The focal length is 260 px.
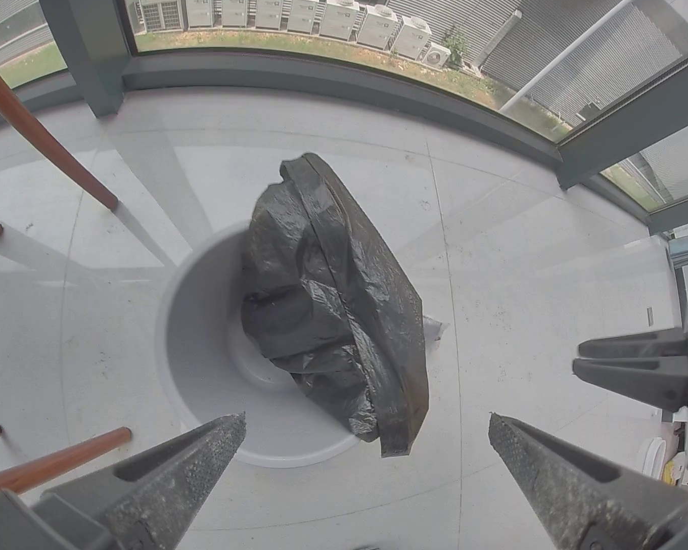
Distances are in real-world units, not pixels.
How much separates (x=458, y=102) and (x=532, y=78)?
243 mm

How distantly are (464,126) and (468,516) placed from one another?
106.0 centimetres

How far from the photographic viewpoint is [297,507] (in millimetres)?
370

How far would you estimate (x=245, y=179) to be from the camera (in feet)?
1.615

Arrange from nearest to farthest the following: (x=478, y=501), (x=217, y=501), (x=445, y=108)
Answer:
(x=217, y=501) < (x=478, y=501) < (x=445, y=108)

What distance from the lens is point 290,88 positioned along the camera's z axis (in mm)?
561

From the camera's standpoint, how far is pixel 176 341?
0.682 feet

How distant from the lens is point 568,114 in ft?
2.122

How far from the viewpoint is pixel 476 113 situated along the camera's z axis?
671 millimetres

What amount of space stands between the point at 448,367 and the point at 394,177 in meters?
0.445

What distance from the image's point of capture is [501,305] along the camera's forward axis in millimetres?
592

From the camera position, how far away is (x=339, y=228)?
21.0 centimetres

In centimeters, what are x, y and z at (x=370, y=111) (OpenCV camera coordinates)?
(6.6, -42.4, 62.0)

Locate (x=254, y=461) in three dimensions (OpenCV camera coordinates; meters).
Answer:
(-0.077, 0.155, 0.183)

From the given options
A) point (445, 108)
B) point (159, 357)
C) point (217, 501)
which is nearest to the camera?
point (159, 357)

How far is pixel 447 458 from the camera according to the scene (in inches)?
18.29

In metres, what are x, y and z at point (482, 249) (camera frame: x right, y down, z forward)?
(0.349, -0.068, 0.613)

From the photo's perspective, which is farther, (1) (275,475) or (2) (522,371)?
(2) (522,371)

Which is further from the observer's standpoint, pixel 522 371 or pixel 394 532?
pixel 522 371

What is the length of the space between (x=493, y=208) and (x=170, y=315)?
2.494ft

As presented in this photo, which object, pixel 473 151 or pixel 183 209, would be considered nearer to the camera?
pixel 183 209

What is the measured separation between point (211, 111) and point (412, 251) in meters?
0.551

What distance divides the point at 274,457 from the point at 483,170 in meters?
0.827
